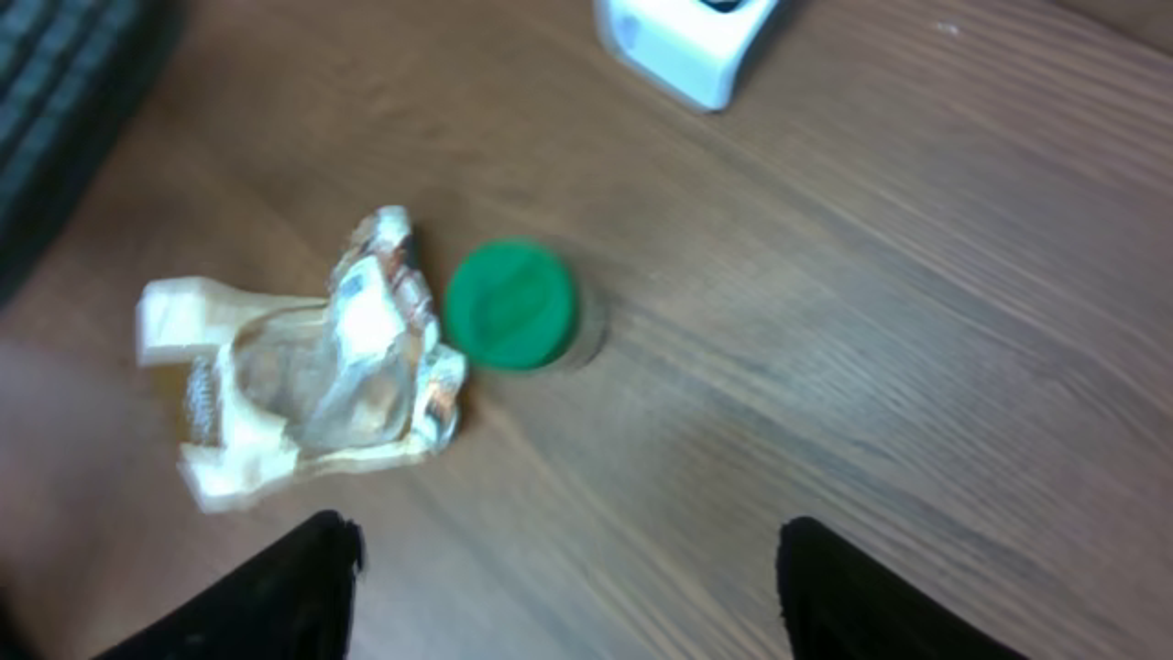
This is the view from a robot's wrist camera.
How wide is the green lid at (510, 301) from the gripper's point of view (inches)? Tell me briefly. Roughly 2.7 in.
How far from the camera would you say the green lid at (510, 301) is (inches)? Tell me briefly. 11.4 in from the camera.
